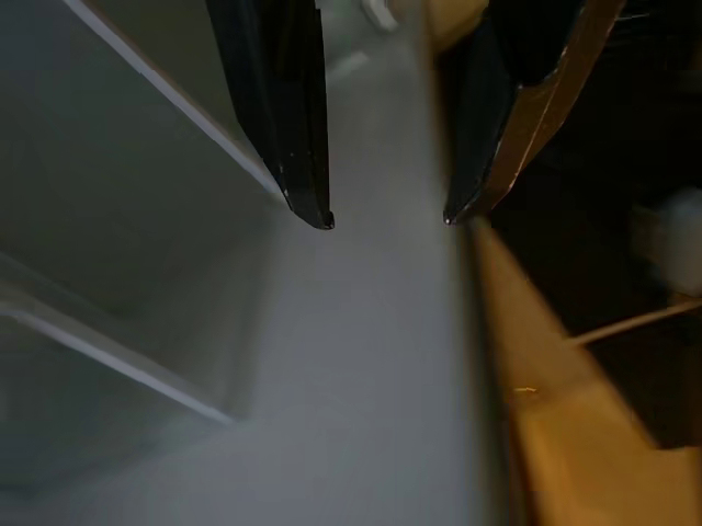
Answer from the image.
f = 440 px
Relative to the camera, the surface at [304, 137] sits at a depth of 3.0 inches.
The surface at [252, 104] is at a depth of 2.8 inches.
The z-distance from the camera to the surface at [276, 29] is 2.5 inches.
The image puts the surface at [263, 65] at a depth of 2.6 inches.
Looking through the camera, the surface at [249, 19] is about 2.4 inches away.
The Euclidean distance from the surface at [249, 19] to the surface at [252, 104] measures 0.5 inches.
